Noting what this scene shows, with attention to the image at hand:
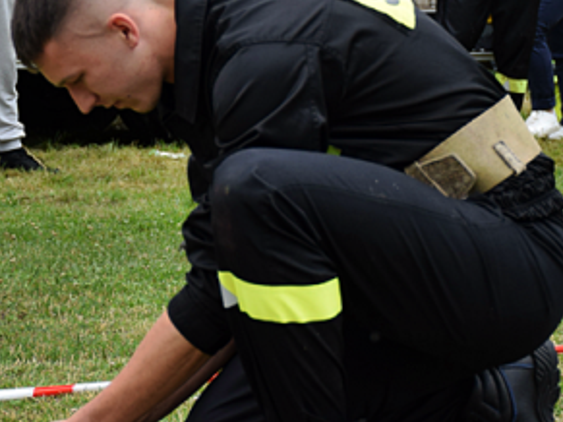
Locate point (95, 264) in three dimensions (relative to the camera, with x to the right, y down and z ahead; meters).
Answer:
(-0.71, 0.20, 5.77)

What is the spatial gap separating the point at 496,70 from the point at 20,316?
17.0 ft

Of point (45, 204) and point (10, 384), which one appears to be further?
point (45, 204)

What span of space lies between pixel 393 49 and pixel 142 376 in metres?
0.75

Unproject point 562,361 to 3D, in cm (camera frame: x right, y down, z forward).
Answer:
(79, 42, 436)

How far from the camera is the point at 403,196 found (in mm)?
2707

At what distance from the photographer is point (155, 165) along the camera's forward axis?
28.6 feet

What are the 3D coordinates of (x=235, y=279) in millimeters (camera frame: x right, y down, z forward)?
(-82, 120, 2645)

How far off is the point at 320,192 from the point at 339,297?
19cm

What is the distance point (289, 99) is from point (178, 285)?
9.00 ft

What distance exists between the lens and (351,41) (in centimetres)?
271

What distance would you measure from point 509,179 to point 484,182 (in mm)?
48

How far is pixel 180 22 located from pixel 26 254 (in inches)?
135

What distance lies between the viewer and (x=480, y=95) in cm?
285

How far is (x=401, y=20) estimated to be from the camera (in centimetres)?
281

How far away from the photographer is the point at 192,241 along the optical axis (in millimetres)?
2846

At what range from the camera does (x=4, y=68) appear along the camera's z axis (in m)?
8.58

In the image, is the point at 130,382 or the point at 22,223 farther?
the point at 22,223

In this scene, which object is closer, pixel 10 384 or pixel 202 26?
pixel 202 26

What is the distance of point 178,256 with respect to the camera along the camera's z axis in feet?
19.3

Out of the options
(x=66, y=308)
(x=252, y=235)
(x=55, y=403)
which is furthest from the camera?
(x=66, y=308)

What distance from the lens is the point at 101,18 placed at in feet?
8.58

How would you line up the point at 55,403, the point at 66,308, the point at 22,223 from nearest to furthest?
the point at 55,403 < the point at 66,308 < the point at 22,223
